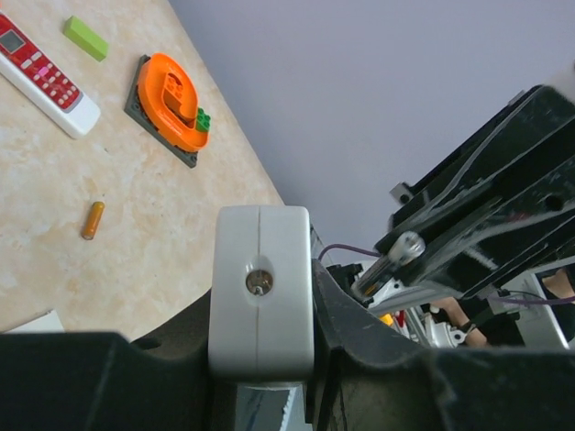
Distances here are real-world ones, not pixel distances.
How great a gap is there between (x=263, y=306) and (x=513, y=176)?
0.17 meters

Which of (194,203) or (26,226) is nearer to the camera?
(26,226)

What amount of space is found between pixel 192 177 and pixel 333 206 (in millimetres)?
399

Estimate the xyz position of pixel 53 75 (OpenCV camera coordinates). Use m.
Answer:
(-0.239, -0.143, 0.395)

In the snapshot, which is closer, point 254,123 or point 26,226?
point 26,226

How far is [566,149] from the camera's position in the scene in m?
0.19

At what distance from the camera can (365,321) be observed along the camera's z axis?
89 mm

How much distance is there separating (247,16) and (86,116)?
18.23 inches

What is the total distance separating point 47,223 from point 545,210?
374mm

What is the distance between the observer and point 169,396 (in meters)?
0.05

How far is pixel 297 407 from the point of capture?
597 millimetres

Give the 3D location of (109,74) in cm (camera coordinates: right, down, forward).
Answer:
(-22.9, -18.1, 50.1)

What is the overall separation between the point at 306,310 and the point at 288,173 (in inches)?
32.14

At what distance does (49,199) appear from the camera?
361 millimetres

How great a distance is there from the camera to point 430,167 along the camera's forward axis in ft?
2.66

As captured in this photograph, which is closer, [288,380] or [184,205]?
[288,380]

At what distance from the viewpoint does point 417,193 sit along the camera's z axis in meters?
0.23

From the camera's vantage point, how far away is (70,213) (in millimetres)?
374

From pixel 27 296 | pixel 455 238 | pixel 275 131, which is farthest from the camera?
pixel 275 131

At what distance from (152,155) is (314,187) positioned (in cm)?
43.7

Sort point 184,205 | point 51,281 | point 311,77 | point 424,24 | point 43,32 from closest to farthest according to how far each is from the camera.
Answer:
point 51,281, point 43,32, point 184,205, point 424,24, point 311,77

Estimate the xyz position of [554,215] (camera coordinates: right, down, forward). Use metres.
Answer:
(0.118, 0.000, 0.177)

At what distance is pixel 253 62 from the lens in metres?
0.80
